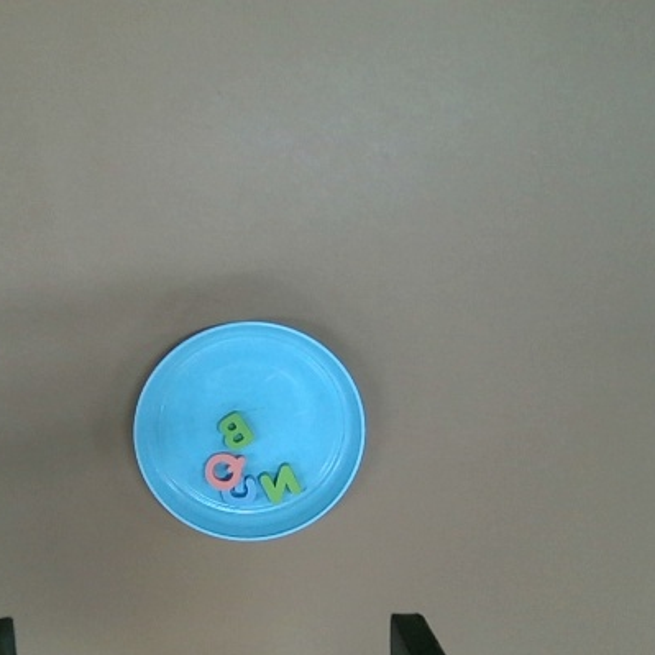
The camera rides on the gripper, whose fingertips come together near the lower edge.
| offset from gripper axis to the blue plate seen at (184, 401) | 38 mm left, 9 mm up. |
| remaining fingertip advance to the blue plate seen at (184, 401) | 393 mm. |
